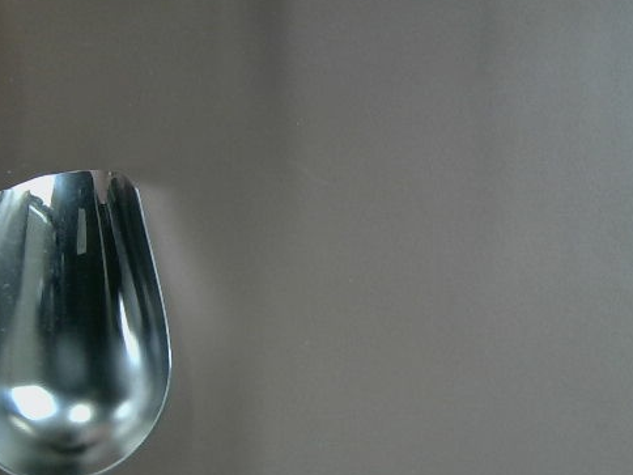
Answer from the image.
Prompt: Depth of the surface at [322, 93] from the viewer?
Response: ~314 mm

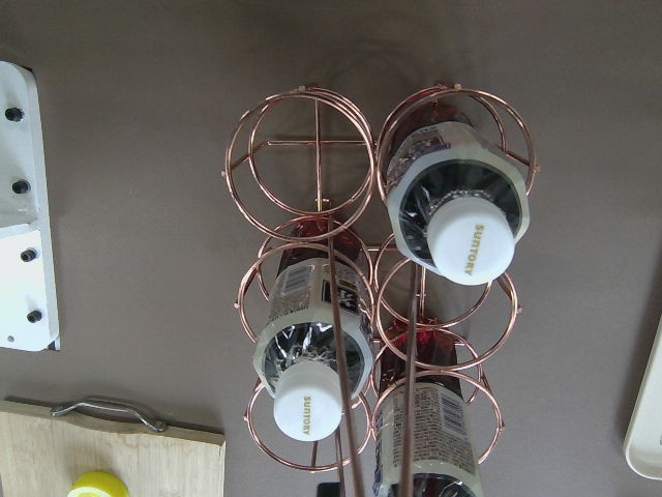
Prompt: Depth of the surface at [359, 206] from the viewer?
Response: ~397 mm

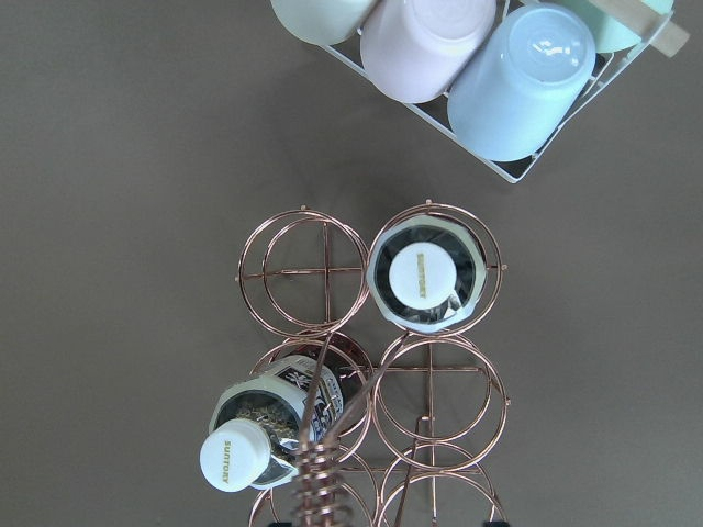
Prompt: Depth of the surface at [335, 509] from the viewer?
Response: ~256 mm

